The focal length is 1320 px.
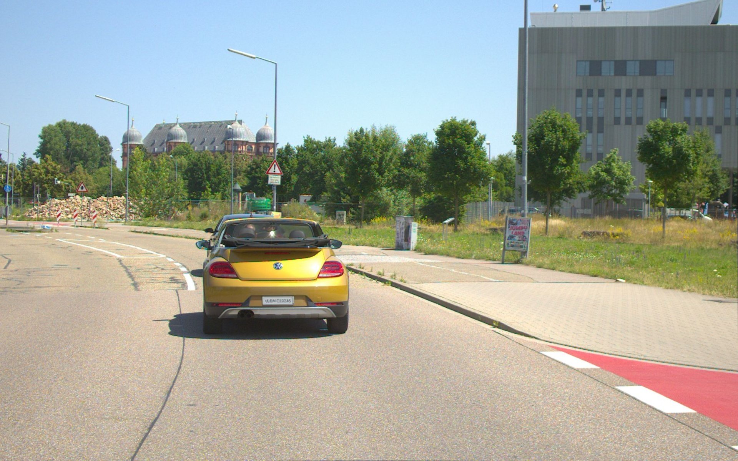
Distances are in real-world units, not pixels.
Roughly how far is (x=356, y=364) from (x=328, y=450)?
4746 millimetres

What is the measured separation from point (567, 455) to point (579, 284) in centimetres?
1665

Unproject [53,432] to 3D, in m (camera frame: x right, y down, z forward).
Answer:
(-2.19, 1.44, 9.22)

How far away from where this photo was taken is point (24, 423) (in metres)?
9.77

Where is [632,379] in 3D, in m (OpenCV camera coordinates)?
(2.46, 1.42, 12.22)

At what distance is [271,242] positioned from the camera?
16.3m

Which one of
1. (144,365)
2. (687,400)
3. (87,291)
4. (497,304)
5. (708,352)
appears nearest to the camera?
(687,400)

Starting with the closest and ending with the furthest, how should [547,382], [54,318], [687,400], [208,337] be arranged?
1. [687,400]
2. [547,382]
3. [208,337]
4. [54,318]

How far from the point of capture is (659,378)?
12.3 meters

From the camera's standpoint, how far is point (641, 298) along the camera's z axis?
839 inches

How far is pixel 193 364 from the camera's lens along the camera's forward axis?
13293 mm

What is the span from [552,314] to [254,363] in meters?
5.21

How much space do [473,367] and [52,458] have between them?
5.72 metres

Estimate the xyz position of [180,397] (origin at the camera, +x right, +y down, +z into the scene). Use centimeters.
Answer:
(-156, 143, 1105)

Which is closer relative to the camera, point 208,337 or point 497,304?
point 208,337

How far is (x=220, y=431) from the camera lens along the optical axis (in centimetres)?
935

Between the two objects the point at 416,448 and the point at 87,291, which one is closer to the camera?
the point at 416,448

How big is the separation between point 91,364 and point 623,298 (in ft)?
35.0

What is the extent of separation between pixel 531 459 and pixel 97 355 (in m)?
6.94

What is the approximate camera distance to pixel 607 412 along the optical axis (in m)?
10.3

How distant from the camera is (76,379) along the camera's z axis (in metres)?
12.1

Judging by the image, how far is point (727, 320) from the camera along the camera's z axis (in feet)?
56.8

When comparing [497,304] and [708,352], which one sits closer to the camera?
[708,352]
